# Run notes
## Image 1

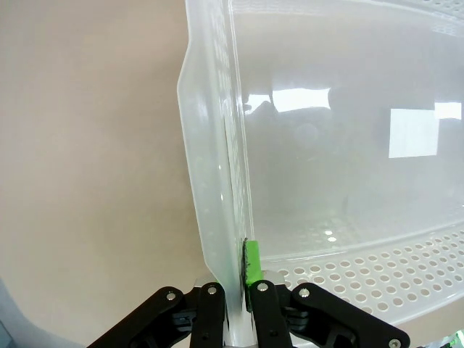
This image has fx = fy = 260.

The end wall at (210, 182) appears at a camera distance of 3.5 inches.
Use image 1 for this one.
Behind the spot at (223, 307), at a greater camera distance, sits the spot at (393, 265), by 3.5 inches.
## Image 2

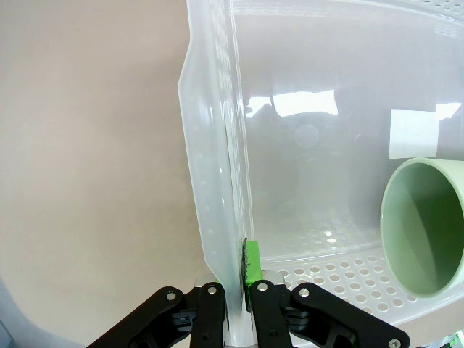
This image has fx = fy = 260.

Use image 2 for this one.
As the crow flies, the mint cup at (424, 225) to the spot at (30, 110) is 14.7 inches.
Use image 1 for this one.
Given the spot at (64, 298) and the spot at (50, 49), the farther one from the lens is the spot at (64, 298).
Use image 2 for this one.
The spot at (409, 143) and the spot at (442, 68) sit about 3.1 inches from each other.
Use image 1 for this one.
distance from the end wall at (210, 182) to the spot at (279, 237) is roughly 5.2 inches
